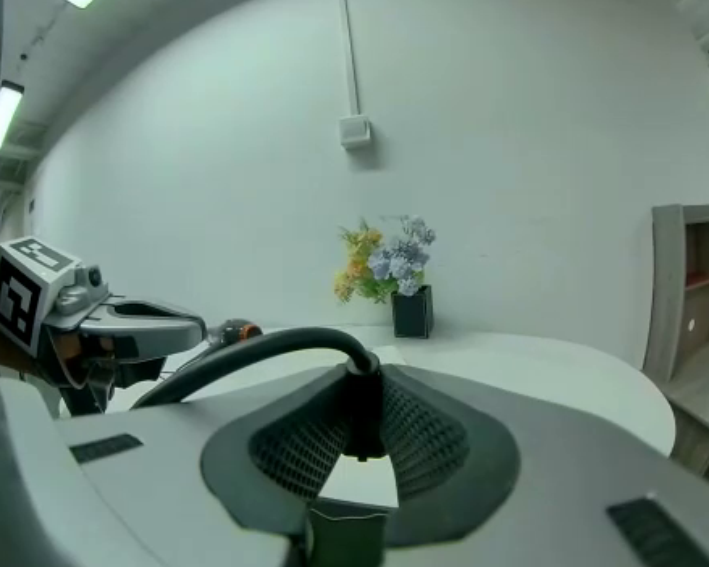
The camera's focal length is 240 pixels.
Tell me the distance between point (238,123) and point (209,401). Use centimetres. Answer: Just about 98.2 centimetres.
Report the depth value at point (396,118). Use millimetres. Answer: Estimated at 629 millimetres.
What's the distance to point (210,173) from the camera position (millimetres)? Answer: Somewhere near 791 millimetres.
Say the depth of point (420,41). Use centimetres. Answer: Close to 55.2 centimetres.
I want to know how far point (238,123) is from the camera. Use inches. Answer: 28.8 inches, roughly.
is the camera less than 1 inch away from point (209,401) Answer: no
